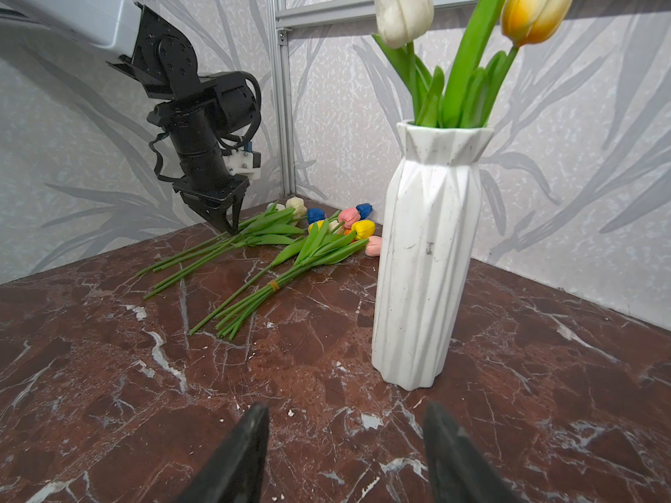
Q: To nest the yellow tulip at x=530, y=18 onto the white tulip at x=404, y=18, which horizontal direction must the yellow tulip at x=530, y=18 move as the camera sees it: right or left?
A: Left
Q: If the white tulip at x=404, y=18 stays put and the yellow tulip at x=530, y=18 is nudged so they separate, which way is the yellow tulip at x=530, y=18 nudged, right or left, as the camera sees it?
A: Right
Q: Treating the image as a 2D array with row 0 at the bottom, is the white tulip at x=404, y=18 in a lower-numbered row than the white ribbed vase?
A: No
